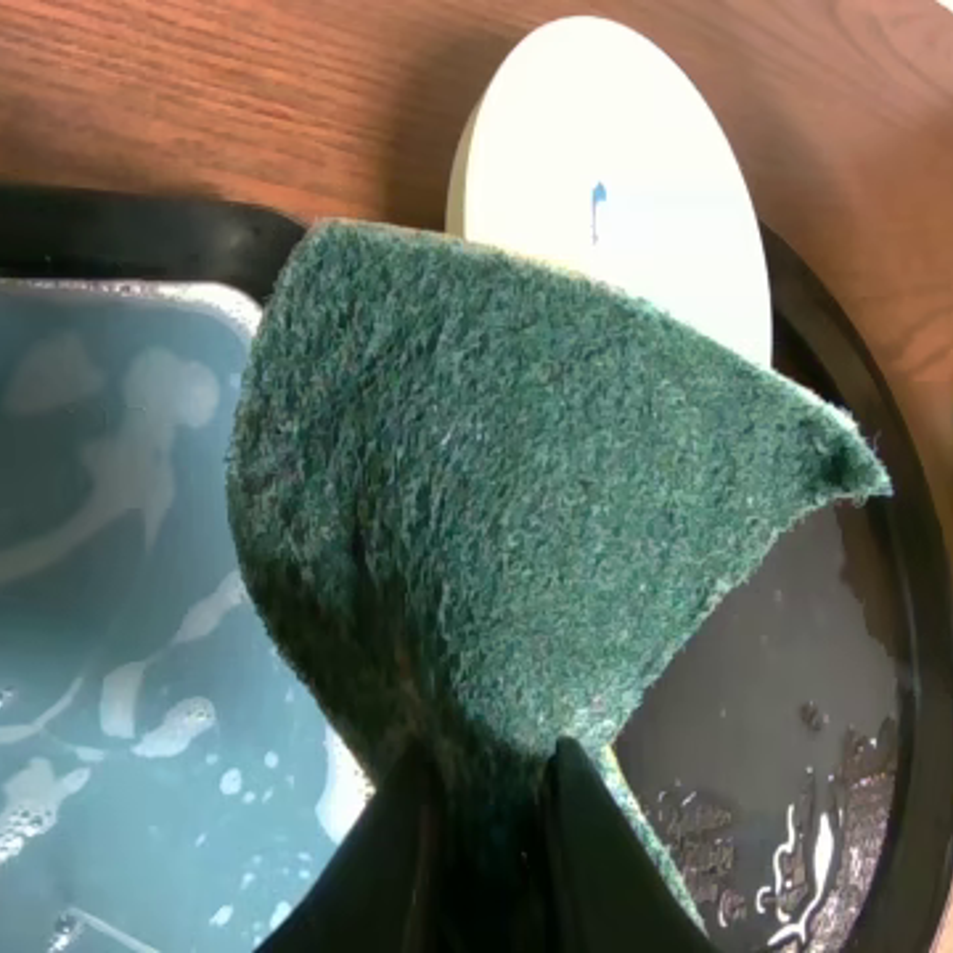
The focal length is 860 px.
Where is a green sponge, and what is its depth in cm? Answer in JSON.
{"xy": [522, 475], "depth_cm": 8.9}
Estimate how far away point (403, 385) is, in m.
0.088
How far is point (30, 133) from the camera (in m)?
0.224
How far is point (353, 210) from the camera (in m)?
0.287
